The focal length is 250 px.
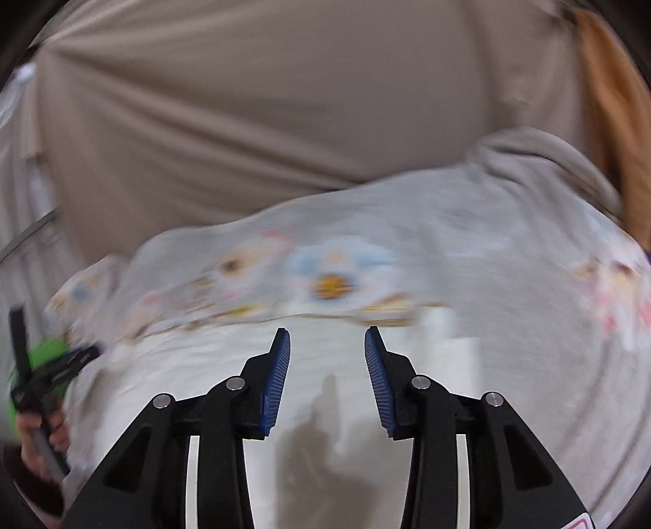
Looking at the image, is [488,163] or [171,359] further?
[488,163]

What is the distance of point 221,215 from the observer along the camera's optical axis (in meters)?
0.590

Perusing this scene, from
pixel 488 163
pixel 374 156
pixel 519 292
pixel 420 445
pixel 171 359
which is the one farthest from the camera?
pixel 374 156

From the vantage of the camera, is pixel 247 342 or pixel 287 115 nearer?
pixel 247 342

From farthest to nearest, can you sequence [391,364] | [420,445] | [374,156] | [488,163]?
[374,156] → [488,163] → [391,364] → [420,445]

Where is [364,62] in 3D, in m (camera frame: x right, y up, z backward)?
(0.072, 0.374, -0.332)

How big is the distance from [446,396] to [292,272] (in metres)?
0.341

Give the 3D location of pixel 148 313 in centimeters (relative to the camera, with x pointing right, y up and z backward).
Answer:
(-39.8, -9.9, -46.0)

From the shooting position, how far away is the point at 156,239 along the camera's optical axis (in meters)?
0.614

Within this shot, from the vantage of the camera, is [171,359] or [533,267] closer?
[533,267]

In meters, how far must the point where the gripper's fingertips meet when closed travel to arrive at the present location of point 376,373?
0.046

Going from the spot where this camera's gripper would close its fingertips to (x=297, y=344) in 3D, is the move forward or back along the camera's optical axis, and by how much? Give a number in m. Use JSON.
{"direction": "forward", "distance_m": 0.148}

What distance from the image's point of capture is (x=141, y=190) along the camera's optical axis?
50.8cm

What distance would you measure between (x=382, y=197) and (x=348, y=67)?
271 millimetres

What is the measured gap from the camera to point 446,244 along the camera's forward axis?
344mm

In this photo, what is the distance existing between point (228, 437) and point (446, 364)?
212mm

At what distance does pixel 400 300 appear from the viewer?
0.287 m

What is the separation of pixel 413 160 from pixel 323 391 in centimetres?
47.9

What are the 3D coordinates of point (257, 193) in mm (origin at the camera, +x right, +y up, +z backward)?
(-155, 177, -547)

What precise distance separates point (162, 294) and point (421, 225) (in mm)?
557

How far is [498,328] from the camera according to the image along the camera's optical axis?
227 mm

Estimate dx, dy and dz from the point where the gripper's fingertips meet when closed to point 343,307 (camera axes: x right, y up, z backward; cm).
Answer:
(2.2, -1.0, -17.6)

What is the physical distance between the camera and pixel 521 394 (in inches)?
6.45

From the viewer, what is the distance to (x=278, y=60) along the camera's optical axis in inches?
12.85

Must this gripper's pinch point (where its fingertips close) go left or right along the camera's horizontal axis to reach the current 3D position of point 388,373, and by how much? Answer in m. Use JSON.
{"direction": "right", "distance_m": 0.021}

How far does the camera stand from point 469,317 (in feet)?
0.826

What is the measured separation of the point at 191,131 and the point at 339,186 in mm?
353
